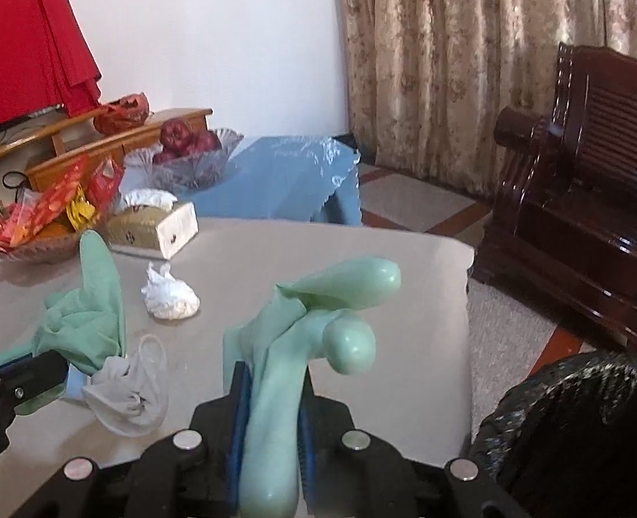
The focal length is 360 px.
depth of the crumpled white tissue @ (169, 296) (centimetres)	33.1
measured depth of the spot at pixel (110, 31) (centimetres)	125.7
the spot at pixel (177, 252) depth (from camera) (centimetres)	47.3
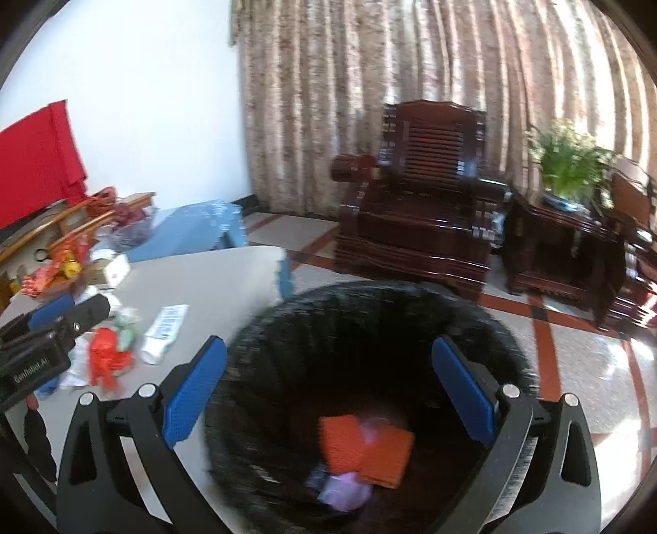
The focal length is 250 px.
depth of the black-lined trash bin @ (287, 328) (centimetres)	31.5
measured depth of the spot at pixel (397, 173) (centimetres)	151.6
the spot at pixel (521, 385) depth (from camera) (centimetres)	18.1
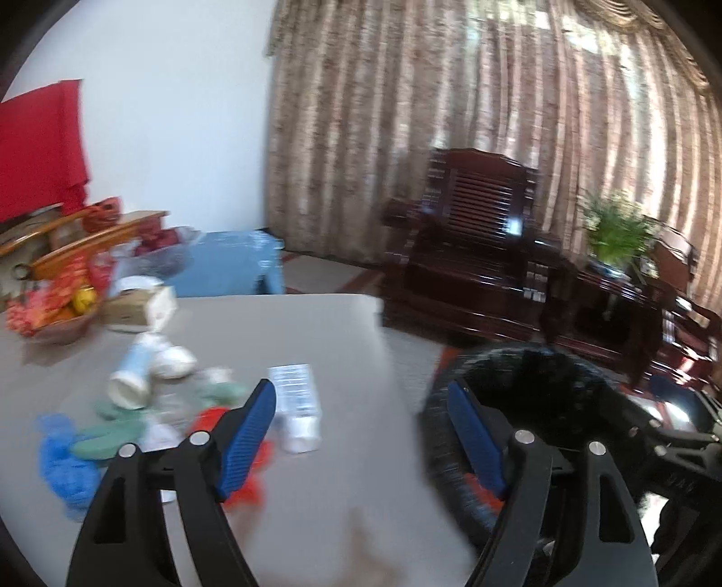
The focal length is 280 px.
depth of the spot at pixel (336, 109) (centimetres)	174.2
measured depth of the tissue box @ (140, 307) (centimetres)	34.5
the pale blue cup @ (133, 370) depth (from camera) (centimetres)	22.1
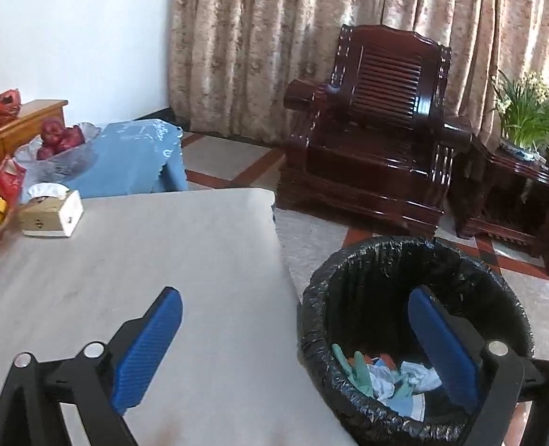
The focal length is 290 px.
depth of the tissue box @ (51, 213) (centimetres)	40.3
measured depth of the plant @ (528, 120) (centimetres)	93.7
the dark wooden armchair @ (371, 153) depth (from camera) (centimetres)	123.8
